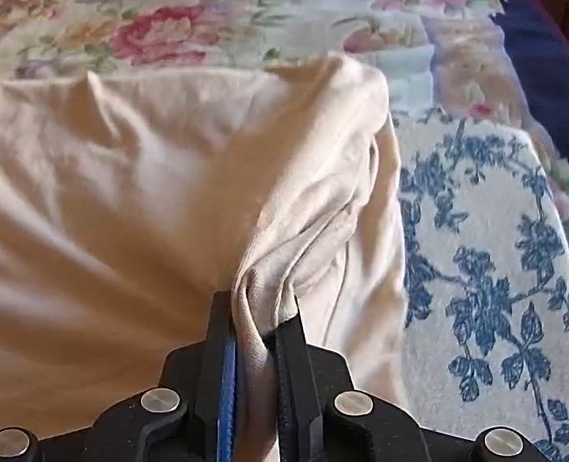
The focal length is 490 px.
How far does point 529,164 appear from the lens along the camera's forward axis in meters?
0.239

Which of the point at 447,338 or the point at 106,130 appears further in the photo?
the point at 106,130

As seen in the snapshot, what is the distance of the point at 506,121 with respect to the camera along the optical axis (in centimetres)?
69.4

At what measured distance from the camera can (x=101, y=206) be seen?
21.3cm

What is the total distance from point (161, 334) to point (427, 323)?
103 mm

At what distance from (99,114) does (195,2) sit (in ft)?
3.041

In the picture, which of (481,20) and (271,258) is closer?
(271,258)

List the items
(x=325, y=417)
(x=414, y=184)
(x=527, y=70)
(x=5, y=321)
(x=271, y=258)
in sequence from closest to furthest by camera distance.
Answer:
(x=325, y=417), (x=271, y=258), (x=5, y=321), (x=414, y=184), (x=527, y=70)

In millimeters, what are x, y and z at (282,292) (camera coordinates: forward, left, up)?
(120, 0, -15)

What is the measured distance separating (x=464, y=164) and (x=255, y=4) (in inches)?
36.26

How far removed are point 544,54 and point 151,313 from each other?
3.102 ft

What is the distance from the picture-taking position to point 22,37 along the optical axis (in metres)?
0.986

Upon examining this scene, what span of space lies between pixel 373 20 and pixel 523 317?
89.6cm

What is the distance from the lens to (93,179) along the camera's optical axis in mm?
225

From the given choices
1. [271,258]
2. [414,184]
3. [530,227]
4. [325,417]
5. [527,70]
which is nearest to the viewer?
[325,417]

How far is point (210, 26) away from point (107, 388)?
948 mm

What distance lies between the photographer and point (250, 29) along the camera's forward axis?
3.115 feet

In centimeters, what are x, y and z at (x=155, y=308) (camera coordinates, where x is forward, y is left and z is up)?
(17.8, 4.8, -3.0)

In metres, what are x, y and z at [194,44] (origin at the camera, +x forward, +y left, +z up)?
(0.915, 0.179, 0.371)

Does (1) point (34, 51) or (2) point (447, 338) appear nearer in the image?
(2) point (447, 338)

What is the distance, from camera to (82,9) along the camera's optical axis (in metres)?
1.071

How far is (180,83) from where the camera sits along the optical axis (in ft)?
0.866

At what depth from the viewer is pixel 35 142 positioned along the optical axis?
252 mm
